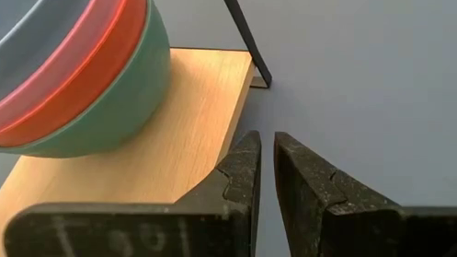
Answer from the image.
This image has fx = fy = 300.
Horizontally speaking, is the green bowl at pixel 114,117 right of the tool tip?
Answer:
no
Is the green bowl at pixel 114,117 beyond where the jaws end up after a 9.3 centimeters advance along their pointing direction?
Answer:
no
